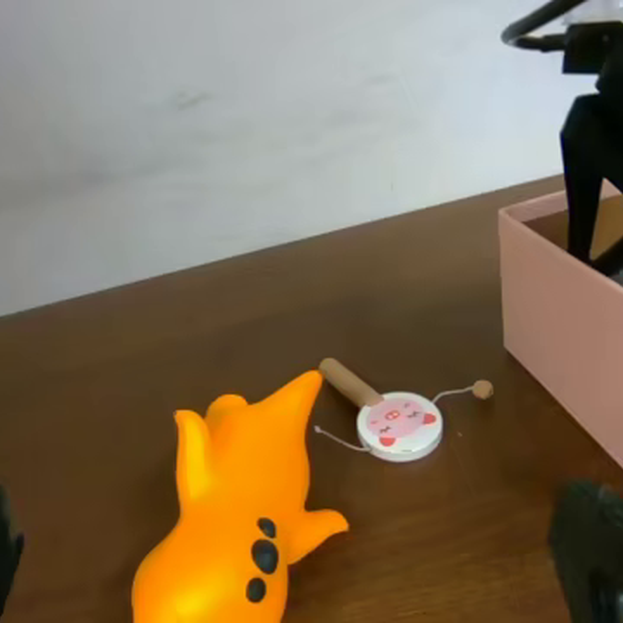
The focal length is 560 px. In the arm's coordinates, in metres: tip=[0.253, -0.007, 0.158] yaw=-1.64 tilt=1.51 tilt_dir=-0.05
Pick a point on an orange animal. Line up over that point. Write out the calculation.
Orange animal: pixel (211, 573)
Going straight down, the gripper lands: below the picture
Error right in the picture ~ -0.054 m
Error up in the picture ~ 0.068 m
Picture right, in the arm's axes = (cos(yaw), sin(yaw)) = (cos(-1.64), sin(-1.64)) = (-0.069, -0.998)
Picture up, in the arm's axes = (-sin(yaw), cos(yaw)) = (0.998, -0.069)
Move = error right * picture right + error up * picture up = -0.054 * (-0.069, -0.998) + 0.068 * (0.998, -0.069) = (0.072, 0.049) m
New position = tip + move = (0.253, -0.007) + (0.072, 0.049) = (0.325, 0.042) m
Distance to move = sqrt(0.072**2 + 0.049**2) = 0.087 m
Lined up already (within 0.02 m)? 0.087 >= 0.02, so no
